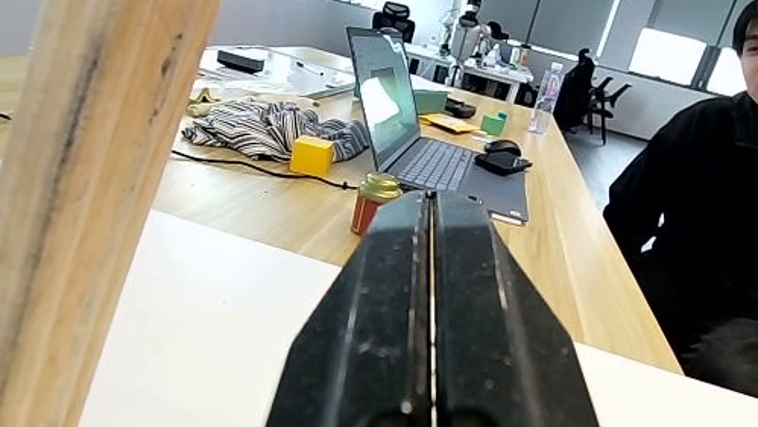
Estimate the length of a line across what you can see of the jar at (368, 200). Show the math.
True size ~ 6.9 cm
Edge pixels: (352, 218), (392, 176)
Apparent size = sqrt((392 - 352)**2 + (218 - 176)**2) = 58 px
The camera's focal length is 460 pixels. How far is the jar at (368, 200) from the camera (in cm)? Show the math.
Depth = focal length * true size / apparent size = 460 * 6.9 / 58 = 54.7 cm
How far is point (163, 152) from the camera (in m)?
0.120
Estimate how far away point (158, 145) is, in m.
0.116
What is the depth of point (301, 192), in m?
0.642
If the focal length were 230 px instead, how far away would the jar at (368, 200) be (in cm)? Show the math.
Depth = focal length * true size / apparent size = 230 * 6.9 / 58 = 27.4 cm
